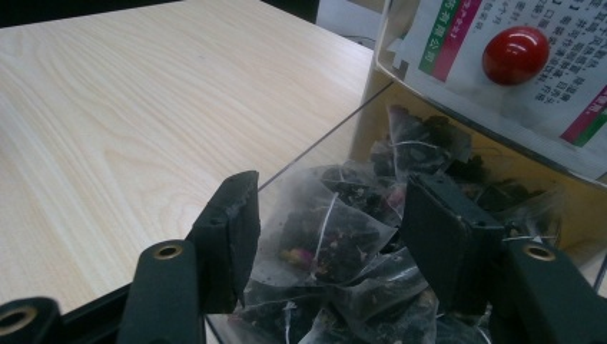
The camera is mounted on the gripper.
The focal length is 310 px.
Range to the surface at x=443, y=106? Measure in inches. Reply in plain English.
The depth of the surface at x=443, y=106 is 5.1 inches.
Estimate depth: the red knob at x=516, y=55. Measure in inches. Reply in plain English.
The red knob at x=516, y=55 has a depth from the camera of 3.6 inches.
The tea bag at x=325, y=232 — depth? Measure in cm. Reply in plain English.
In camera coordinates, the tea bag at x=325, y=232 has a depth of 12.7 centimetres.
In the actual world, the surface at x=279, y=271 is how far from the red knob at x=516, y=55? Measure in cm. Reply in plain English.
The real-world distance between the surface at x=279, y=271 and the red knob at x=516, y=55 is approximately 11.3 centimetres.
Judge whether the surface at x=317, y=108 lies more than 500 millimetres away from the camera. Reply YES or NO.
NO
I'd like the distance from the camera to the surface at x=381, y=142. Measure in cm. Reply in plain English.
The z-distance from the camera to the surface at x=381, y=142 is 17.0 centimetres.
